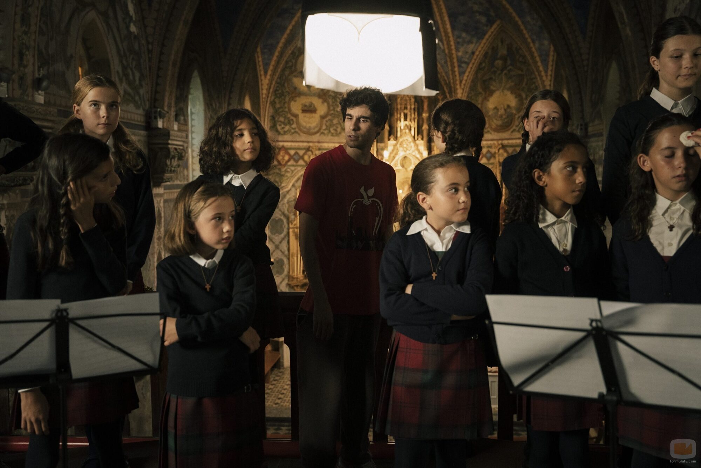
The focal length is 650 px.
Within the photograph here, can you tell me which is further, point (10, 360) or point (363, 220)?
point (363, 220)

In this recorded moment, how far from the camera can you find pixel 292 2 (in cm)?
1338

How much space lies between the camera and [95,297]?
255 centimetres

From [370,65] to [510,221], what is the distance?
0.86 m

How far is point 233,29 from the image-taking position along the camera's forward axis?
464 inches

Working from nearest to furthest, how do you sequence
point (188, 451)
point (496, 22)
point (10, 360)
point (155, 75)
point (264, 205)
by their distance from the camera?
1. point (10, 360)
2. point (188, 451)
3. point (264, 205)
4. point (155, 75)
5. point (496, 22)

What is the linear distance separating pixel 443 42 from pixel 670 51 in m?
12.2

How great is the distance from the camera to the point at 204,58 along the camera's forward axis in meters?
11.5

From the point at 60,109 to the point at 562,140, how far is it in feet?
17.8

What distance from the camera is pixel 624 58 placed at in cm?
945

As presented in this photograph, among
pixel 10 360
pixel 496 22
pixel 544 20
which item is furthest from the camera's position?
pixel 496 22

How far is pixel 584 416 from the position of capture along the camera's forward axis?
8.20 feet

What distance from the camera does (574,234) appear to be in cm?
261

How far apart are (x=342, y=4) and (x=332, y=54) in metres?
0.38

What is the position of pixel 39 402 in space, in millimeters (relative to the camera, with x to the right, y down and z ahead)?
(-1168, 633, 2453)

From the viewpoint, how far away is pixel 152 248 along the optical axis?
920 cm

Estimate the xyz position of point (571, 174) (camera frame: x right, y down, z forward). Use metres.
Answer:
(0.87, -0.23, 2.57)

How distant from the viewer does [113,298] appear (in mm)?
2125

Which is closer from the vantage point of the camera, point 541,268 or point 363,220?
point 541,268

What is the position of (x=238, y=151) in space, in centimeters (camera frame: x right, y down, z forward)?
(-52, -39, 305)

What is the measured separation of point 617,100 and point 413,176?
8.49 meters

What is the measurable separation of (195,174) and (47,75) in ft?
17.7

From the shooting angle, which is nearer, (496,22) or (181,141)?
(181,141)
